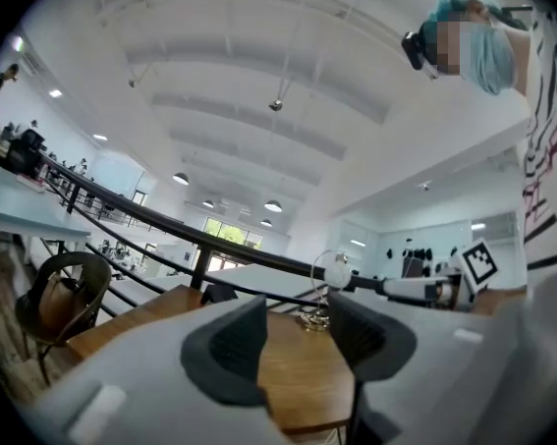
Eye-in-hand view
Find the distance between pixel (412, 199) and the camera. Tell me briefly.
=> Maybe 3.10 m.
More than 10 m between the camera and pixel (288, 193)? (Y/N)
=> N
How far is pixel (424, 246) from pixel (412, 199)? Tell me briefly.
=> Roughly 1.30 m.
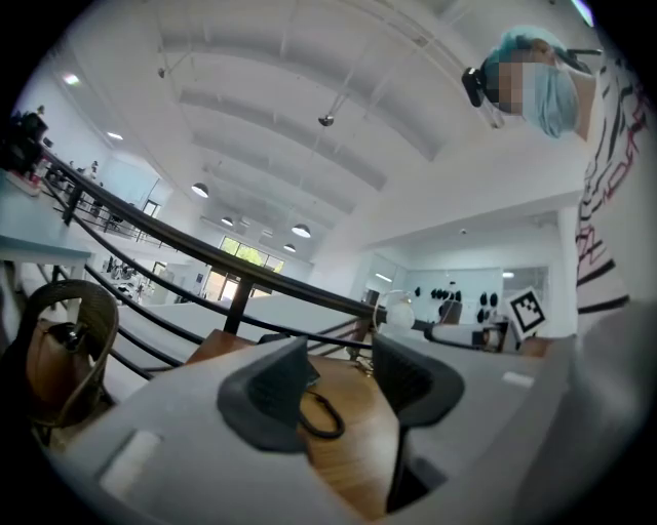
Find the distance between pixel (329, 151) and the camera. Tell me briefly.
=> Maybe 3.24 m.
More than 2 m between the camera and pixel (476, 236)? (Y/N)
=> Y
How far is pixel (241, 303) from pixel (395, 229)? Tell me briefly.
=> Roughly 2.90 m.
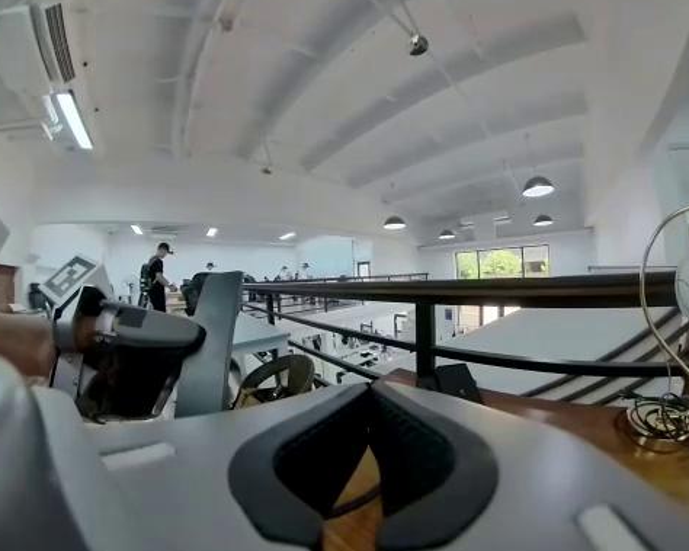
Find the distance between pixel (433, 95) and the camera. Tell me briefly.
=> Maybe 2.84 m.
More than 1.6 m between the camera and pixel (529, 165)? (Y/N)
=> Y
How far is pixel (529, 165) from pixel (433, 95)? Tell me briefly.
=> Roughly 3.00 m.
